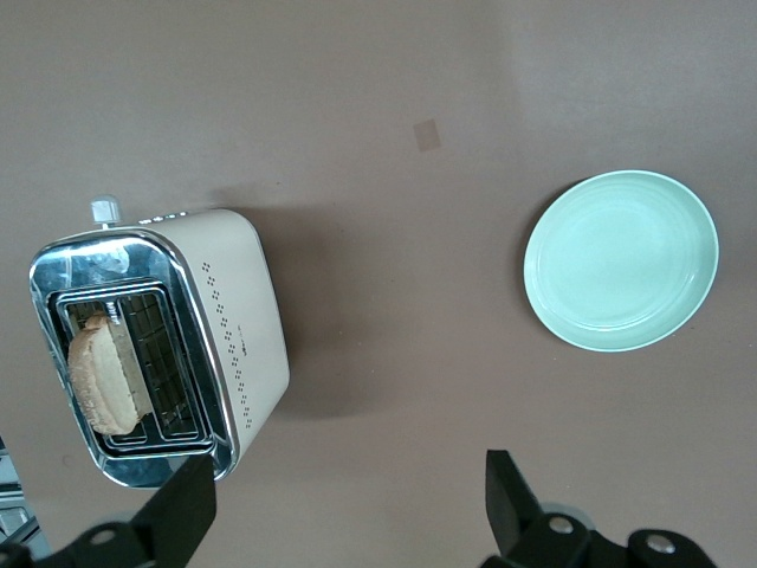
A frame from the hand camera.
Which side should I shove the toaster from, left or right, so it slides out of the frame across the more distant side edge?
left
Which half of the frame is the worse place to drop a tool that must not touch the pale mint-green plate seen at (621,253), left or right?
right
From the camera's view, to which side is the gripper displaced from the toaster, right or left?
right
